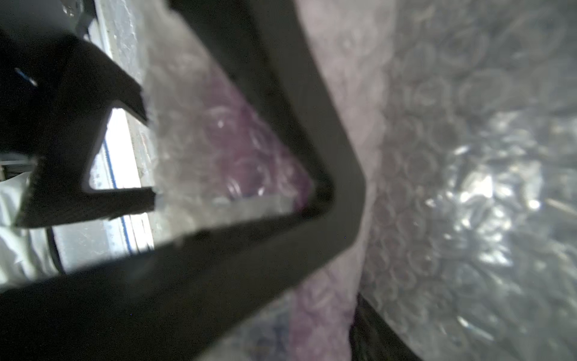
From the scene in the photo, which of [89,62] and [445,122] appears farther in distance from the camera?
[89,62]

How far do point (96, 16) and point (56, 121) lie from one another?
19.5 cm

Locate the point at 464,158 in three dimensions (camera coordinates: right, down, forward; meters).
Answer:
(0.059, -0.006, 0.064)

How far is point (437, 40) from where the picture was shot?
0.062 metres

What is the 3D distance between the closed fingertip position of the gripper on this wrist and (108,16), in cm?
26.5

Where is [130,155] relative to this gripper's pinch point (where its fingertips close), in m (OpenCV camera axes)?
(-0.156, -0.075, 0.115)

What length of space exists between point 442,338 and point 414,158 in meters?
0.066

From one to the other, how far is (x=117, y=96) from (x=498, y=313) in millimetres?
172

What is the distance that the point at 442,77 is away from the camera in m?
0.063

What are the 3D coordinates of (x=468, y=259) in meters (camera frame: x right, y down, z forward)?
(0.065, 0.025, 0.069)

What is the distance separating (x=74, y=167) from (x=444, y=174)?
0.482 ft

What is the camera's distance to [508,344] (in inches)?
2.64

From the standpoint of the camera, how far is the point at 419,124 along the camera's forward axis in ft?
0.224

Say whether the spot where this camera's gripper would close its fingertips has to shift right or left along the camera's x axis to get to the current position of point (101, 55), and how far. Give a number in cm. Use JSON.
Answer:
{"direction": "left", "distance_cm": 7.9}

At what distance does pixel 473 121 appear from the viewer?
61 mm

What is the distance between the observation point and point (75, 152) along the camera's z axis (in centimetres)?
8.8

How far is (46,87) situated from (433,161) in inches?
5.66

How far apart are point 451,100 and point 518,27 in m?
0.020

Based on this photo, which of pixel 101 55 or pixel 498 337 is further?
pixel 101 55

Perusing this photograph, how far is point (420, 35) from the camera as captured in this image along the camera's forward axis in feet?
0.211

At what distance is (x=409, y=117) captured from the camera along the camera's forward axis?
69 mm

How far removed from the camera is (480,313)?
0.070 metres

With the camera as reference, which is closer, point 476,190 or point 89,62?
point 476,190

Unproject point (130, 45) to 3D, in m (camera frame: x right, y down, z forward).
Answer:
(-0.127, -0.108, 0.173)

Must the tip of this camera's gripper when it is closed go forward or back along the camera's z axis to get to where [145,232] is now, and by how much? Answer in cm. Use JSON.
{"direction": "forward", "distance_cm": 13.7}
